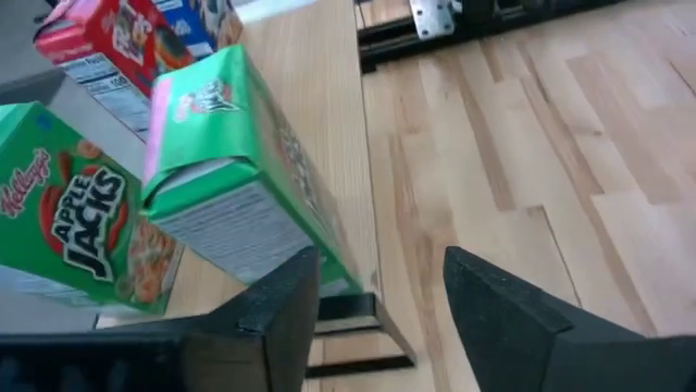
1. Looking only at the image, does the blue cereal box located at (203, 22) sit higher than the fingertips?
yes
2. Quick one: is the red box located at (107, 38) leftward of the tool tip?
yes
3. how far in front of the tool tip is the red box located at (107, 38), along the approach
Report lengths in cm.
13.9 centimetres
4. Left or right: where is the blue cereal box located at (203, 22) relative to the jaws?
left
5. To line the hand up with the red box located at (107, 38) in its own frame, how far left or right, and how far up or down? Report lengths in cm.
left 16.2 centimetres; up 7.5 centimetres
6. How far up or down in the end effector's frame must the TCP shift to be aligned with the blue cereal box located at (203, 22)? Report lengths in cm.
up 10.0 centimetres
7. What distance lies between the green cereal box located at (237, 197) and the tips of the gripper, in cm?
5.0 centimetres
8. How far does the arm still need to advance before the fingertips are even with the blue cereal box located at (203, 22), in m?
0.275 metres
